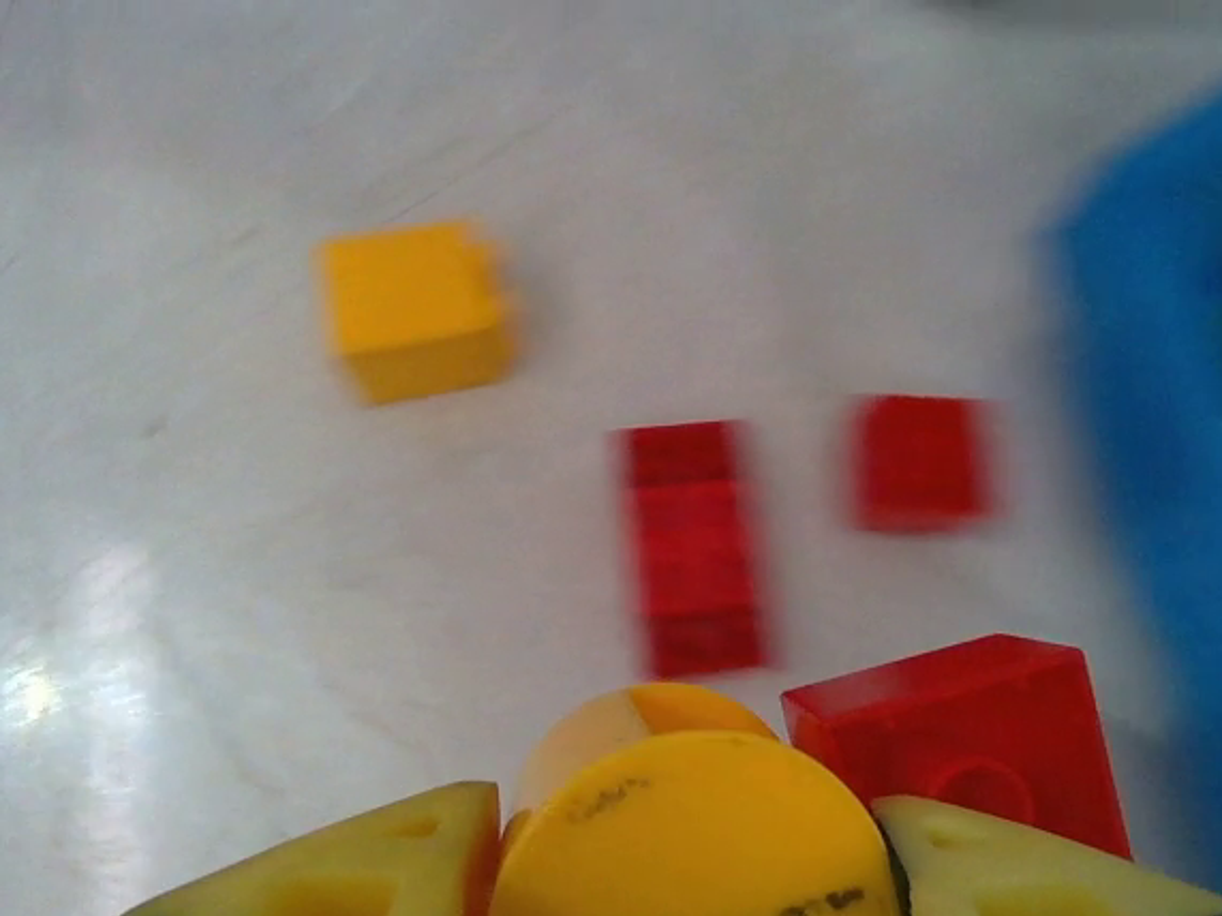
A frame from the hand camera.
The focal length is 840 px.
[INFO] the yellow brick at (414, 309) grasp width: 4 cm
[INFO] farthest of the square red brick at (921, 461) and the yellow round lego at (685, 857): The square red brick
[INFO] estimated depth of the long red brick at (692, 546): 20 cm
[INFO] d(the yellow brick at (414, 309), the long red brick at (692, 546)): 9 cm
